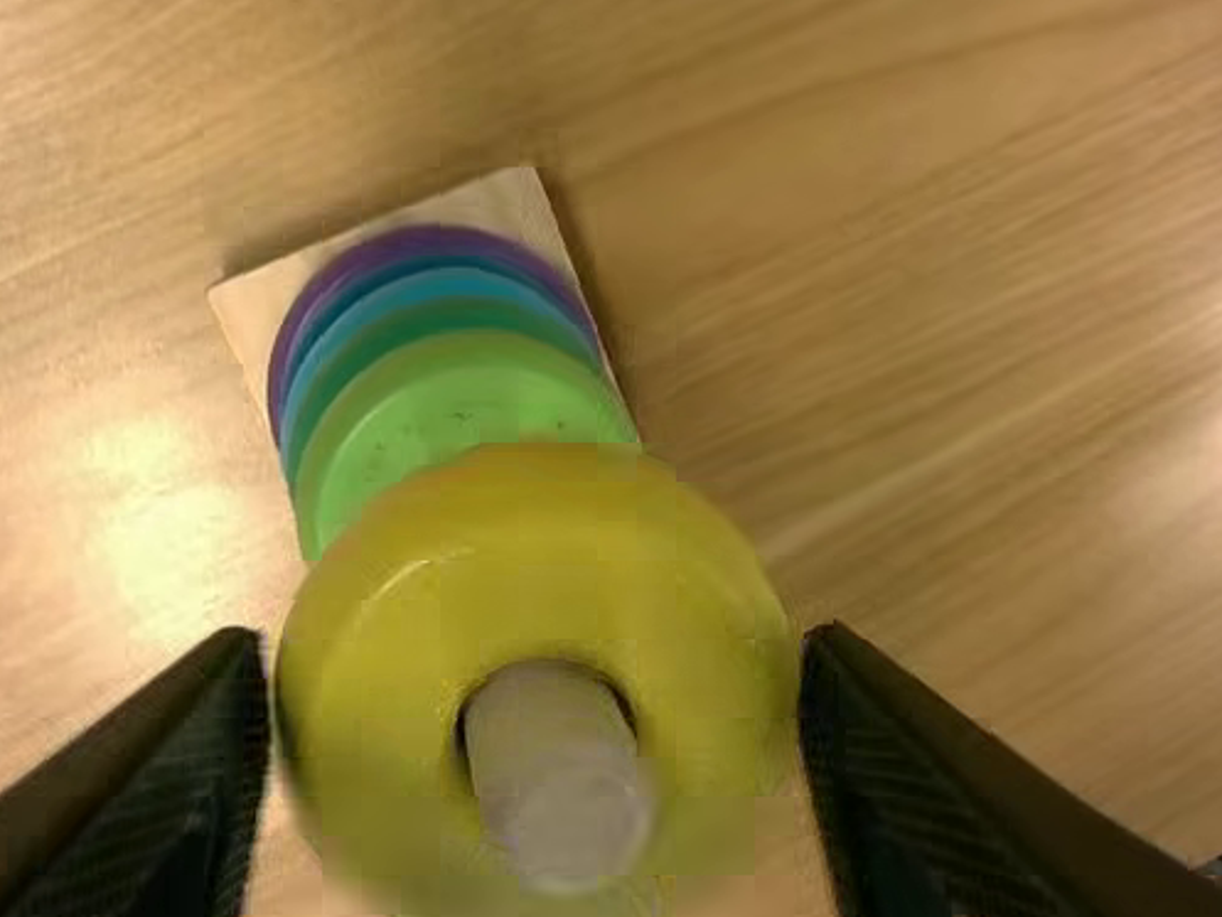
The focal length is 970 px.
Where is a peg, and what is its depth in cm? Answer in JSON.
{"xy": [556, 770], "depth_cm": 6.9}
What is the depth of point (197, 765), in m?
0.065
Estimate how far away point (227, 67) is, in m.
0.233
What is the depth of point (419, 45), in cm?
23.9
